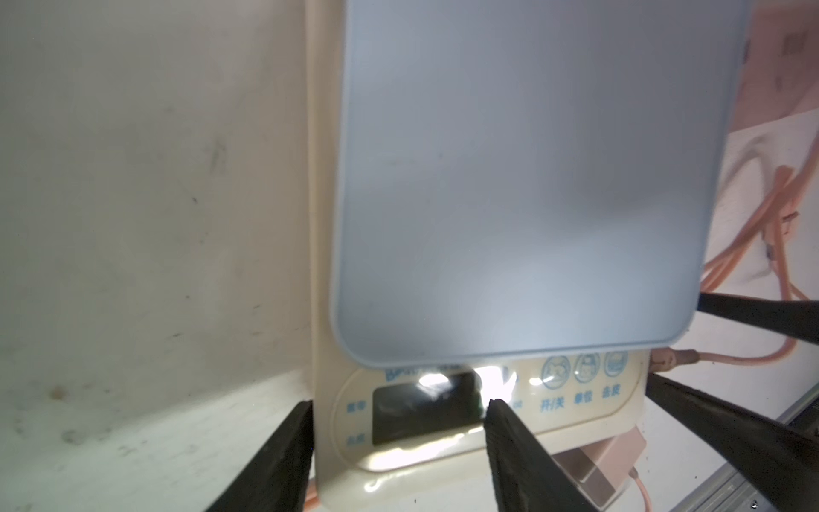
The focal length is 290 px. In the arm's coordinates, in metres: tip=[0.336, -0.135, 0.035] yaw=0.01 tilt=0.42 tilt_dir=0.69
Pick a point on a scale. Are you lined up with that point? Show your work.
Scale: at (524, 178)
Where the gripper would land: (405, 414)
Error right in the image ≈ 0.028 m
Error up in the image ≈ 0.071 m
Image right, in the arm's axes = (cos(yaw), sin(yaw)) = (cos(0.01), sin(0.01)) = (1.000, 0.010)
Image up, in the arm's axes = (-sin(yaw), cos(yaw)) = (-0.010, 1.000)
Move = error right × image right + error up × image up = 0.028 × (1.000, 0.010) + 0.071 × (-0.010, 1.000) = (0.027, 0.071) m
Goal = tip + move = (0.336, -0.135) + (0.027, 0.071) = (0.363, -0.064) m
Distance to move = √(0.027² + 0.071²) = 0.076 m
Lined up (within 0.02 m)? 0.076 ≥ 0.02, so no
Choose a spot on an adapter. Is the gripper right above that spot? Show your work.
Adapter: at (593, 469)
Where the gripper would land: (405, 414)
Error right in the image ≈ 0.103 m
Error up in the image ≈ -0.064 m
Image right, in the arm's axes = (cos(yaw), sin(yaw)) = (cos(0.01), sin(0.01)) = (1.000, 0.010)
Image up, in the arm's axes = (-sin(yaw), cos(yaw)) = (-0.010, 1.000)
Move = error right × image right + error up × image up = 0.103 × (1.000, 0.010) + (-0.064) × (-0.010, 1.000) = (0.104, -0.063) m
Goal = tip + move = (0.336, -0.135) + (0.104, -0.063) = (0.440, -0.198) m
Distance to move = √(0.104² + (-0.063)²) = 0.122 m
Lined up (within 0.02 m)? 0.122 ≥ 0.02, so no
